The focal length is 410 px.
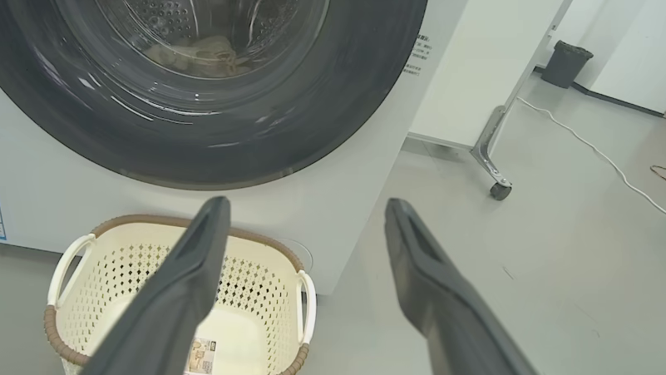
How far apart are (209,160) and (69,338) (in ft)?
0.844

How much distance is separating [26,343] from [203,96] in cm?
39.3

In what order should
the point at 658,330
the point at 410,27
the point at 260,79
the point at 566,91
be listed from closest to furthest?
the point at 410,27 < the point at 260,79 < the point at 658,330 < the point at 566,91

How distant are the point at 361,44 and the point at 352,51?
0.040 feet

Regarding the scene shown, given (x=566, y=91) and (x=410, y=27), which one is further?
(x=566, y=91)

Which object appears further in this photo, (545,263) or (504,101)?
(504,101)

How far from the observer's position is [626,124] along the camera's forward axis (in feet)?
9.798

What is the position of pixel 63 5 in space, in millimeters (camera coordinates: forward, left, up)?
(397, 292, 197)

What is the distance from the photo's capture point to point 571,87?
11.761 ft

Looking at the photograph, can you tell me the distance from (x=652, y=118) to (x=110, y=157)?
171.42 inches

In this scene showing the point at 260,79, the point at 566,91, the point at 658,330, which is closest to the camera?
the point at 260,79

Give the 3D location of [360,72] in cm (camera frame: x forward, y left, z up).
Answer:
(43.3, -3.0, 12.4)

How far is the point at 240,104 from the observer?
0.491 m

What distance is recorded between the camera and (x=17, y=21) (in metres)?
0.379

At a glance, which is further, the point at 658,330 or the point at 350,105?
the point at 658,330

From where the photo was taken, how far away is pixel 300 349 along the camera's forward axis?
464 millimetres

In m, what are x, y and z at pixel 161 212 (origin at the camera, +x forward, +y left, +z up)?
(0.561, 0.243, -0.036)

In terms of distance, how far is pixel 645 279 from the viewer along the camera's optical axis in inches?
46.17

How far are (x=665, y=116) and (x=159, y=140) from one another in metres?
4.808

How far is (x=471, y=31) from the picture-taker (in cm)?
114.5

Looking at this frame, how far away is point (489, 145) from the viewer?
4.612 feet

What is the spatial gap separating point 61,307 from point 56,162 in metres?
0.188

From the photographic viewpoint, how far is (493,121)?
52.98 inches
